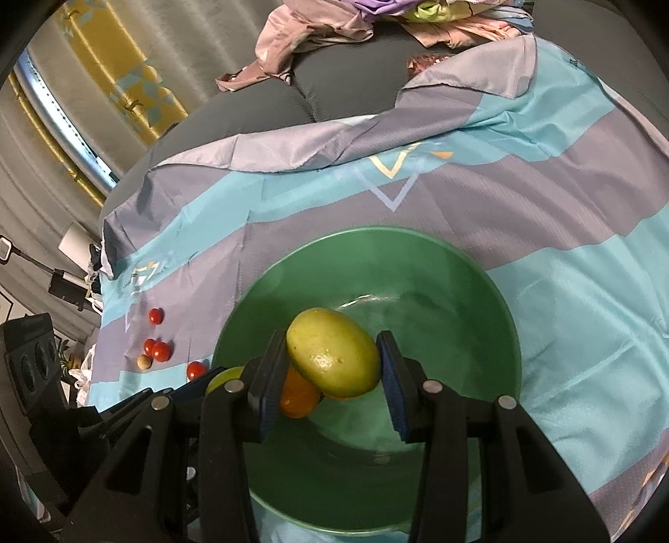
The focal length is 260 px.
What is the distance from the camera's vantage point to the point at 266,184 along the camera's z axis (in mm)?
451

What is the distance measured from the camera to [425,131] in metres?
0.333

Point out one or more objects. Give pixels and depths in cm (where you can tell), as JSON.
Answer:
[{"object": "green fruit", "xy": [225, 378]}, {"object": "yellow oval fruit", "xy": [334, 359], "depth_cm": 9.5}, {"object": "orange fruit", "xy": [297, 396], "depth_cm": 17.7}]

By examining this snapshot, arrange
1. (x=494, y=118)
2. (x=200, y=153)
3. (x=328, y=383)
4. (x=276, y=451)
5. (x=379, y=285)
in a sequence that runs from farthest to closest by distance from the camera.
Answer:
1. (x=200, y=153)
2. (x=494, y=118)
3. (x=379, y=285)
4. (x=276, y=451)
5. (x=328, y=383)

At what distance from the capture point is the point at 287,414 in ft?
0.584

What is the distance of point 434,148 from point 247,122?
1.232ft

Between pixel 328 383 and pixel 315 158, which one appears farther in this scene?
pixel 315 158

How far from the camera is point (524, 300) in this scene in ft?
0.592

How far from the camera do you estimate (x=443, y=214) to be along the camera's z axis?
0.262m

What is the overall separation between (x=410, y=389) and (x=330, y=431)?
0.475 feet

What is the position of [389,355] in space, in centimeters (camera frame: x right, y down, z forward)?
(2.1, 3.3, 9.7)

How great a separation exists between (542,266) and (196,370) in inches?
15.34

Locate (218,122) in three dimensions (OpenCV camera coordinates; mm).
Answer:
(-255, -329, 449)

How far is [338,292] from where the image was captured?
0.229m

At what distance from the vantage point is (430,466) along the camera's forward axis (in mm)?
44

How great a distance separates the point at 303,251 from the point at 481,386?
16.7cm

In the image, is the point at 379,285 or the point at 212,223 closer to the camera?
the point at 379,285

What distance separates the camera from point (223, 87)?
450 mm
